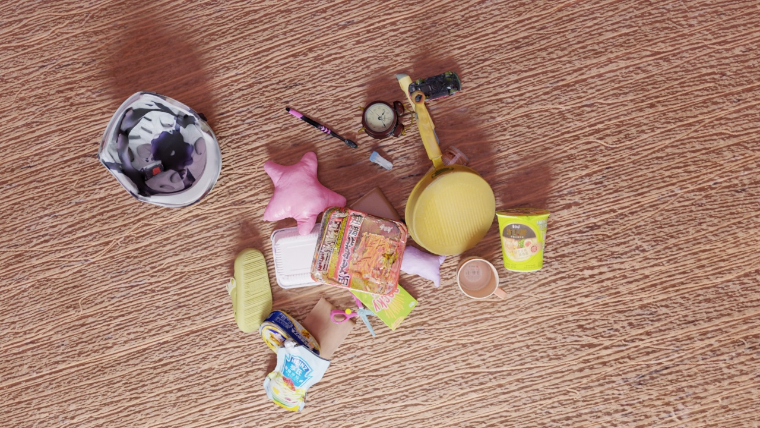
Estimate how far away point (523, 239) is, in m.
1.102
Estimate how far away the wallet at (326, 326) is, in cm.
123.6
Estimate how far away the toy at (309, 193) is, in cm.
120.5
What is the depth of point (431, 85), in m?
1.171
